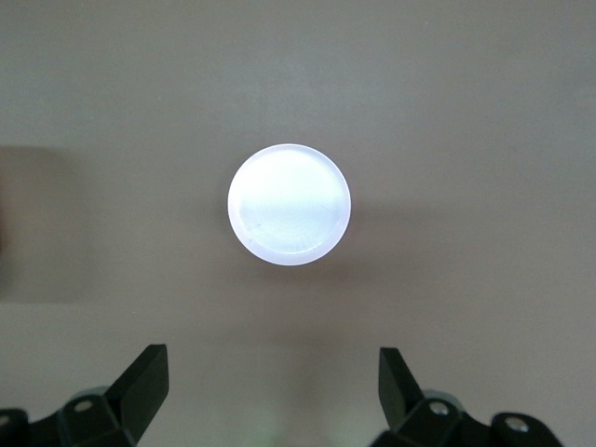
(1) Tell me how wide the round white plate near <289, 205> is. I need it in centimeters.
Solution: Around 18.6 centimeters
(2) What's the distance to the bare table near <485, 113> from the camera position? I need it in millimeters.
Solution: Around 524 millimeters
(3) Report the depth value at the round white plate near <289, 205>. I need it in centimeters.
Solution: Around 55.3 centimeters
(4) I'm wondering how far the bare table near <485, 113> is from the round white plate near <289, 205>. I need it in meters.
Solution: Around 0.320 meters
